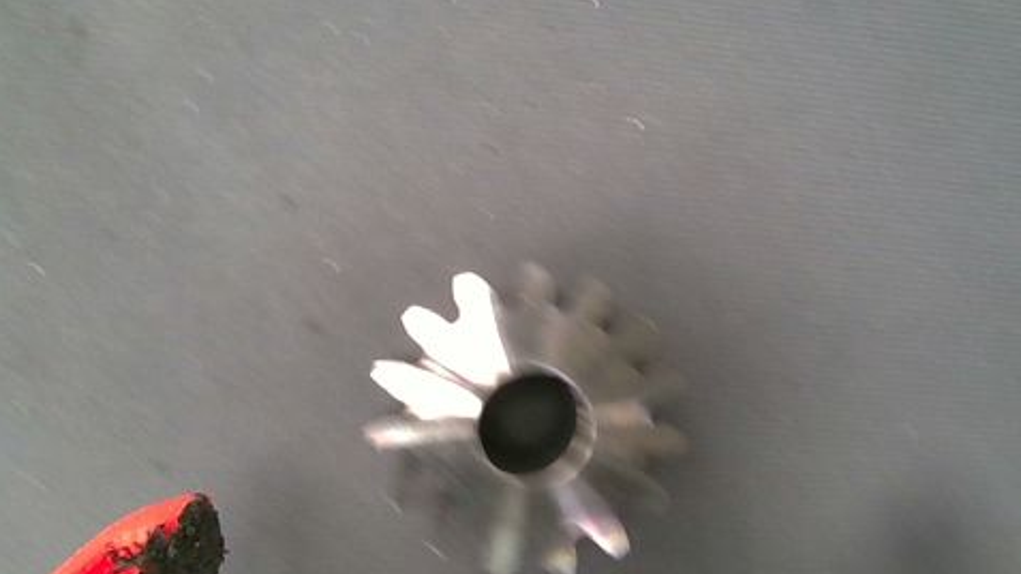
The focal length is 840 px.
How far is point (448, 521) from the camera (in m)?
0.12
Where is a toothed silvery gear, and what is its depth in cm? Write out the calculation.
Position in the image: (529, 397)
Opposite edges: (402, 320), (643, 503)
Apparent size = √((643 - 402)² + (503 - 320)²) = 303 px
Actual size ≈ 3.8 cm
Distance from the camera = focal length · actual size / apparent size = 840 · 3.8 / 303 = 10.5 cm
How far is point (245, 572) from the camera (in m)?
0.12
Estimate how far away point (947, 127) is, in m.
0.13
